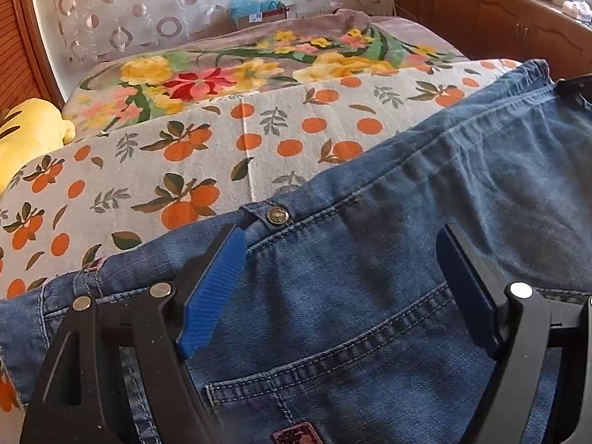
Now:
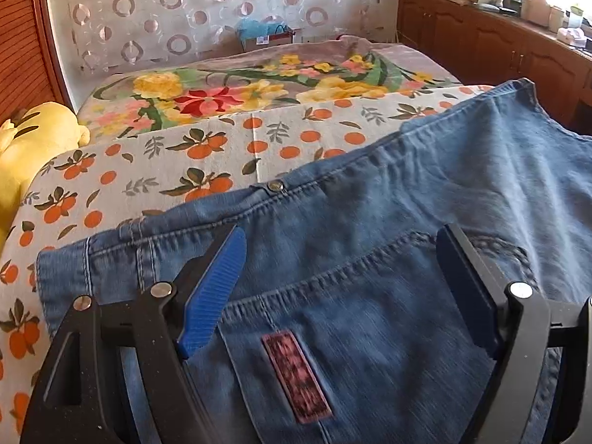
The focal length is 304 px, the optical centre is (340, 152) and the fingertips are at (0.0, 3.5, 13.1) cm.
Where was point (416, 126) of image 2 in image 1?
[461, 119]
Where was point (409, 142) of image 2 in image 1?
[453, 142]
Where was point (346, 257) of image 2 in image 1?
[383, 312]
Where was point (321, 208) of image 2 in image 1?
[342, 245]
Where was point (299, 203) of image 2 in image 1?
[311, 240]
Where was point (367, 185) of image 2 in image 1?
[404, 210]
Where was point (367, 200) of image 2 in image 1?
[405, 231]
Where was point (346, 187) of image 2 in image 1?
[375, 215]
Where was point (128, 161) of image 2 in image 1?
[98, 167]
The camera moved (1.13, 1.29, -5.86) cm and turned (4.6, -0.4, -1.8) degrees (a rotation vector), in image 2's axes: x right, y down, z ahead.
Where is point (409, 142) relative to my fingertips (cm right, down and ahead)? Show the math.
In image 1: (453, 142)
Lens distortion: small
Without the rotation = (453, 142) rotated by (-4.6, 0.4, 1.8) degrees = (455, 170)
Disparity in x = 455 - 409 = 46 px
Pixels from centre = 455 - 340 = 115 px
Depth = (focal length · move right - pixels from centre · move ahead) / disparity = (304 · 1.13 - 115 · (-5.86)) / 46 = (343.52 - (-673.9)) / 46 = 1017.42 / 46 = 22.1 cm
Right of the camera = (x - centre x) · depth / focal length = (409 - 340) · 22.1 / 304 = 5.0 cm
Down from the camera = (y - centre y) · depth / focal length = (142 - 152) · 22.1 / 304 = -0.7 cm
From the fingertips = (right, down, depth) - fingertips = (5.0, -0.7, 22.1) - (0.0, 3.5, 13.1) = (5.0, -4.2, 9.0) cm
Between the fingers? no
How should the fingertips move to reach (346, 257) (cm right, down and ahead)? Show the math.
In image 1: (383, 312)
Lens distortion: significant, but it mostly cancels in the depth
Without the rotation = (383, 312) rotated by (-4.6, 0.4, 1.8) degrees = (382, 346)
Disparity in y = 346 - 257 = 89 px
Pixels from centre = 346 - 152 = 194 px
Depth = (focal length · move down - pixels from centre · move ahead) / disparity = (304 · 1.29 - 194 · (-5.86)) / 89 = (392.16 - (-1136.84)) / 89 = 1529 / 89 = 17.2 cm
Right of the camera ≈ 0.4 cm
Down from the camera ≈ 6.2 cm
From the fingertips = (right, down, depth) - fingertips = (0.4, 6.2, 17.2) - (0.0, 3.5, 13.1) = (0.4, 2.7, 4.1) cm
Between the fingers? no
